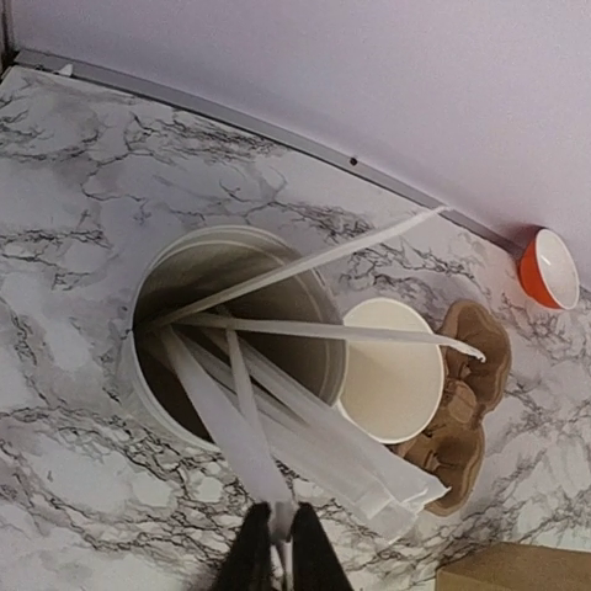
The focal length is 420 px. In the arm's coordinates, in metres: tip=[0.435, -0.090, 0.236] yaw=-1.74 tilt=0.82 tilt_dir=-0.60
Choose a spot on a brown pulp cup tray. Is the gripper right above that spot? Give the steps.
Brown pulp cup tray: at (447, 450)
Going straight down, the gripper lands at: (161, 457)
Offset right in the picture: about 0.270 m
Offset up in the picture: about -0.008 m
Picture right, in the arm's axes = (cos(yaw), sin(yaw)) = (cos(-1.74), sin(-1.74)) = (-0.168, -0.986)
Picture up, in the arm's axes = (-sin(yaw), cos(yaw)) = (0.986, -0.168)
Move = offset right * picture right + offset up * picture up = 0.270 * (-0.168, -0.986) + (-0.008) * (0.986, -0.168) = (-0.053, -0.265) m
New position = tip + move = (0.435, -0.090) + (-0.053, -0.265) = (0.382, -0.355) m
Length of the move = sqrt((-0.053)^2 + (-0.265)^2) = 0.270 m
Lined up (within 0.02 m)? 0.270 >= 0.02, so no
